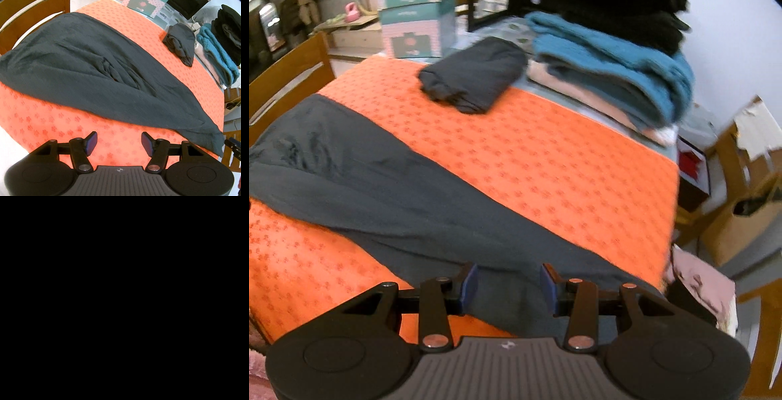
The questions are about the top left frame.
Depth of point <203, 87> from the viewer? Approximately 40.8 cm.
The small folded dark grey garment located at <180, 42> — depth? Approximately 34.4 cm.
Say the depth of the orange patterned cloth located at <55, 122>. Approximately 19.7 cm.
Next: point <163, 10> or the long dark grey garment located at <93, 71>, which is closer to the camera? The long dark grey garment located at <93, 71>.
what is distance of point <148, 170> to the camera Approximately 5.6 cm.
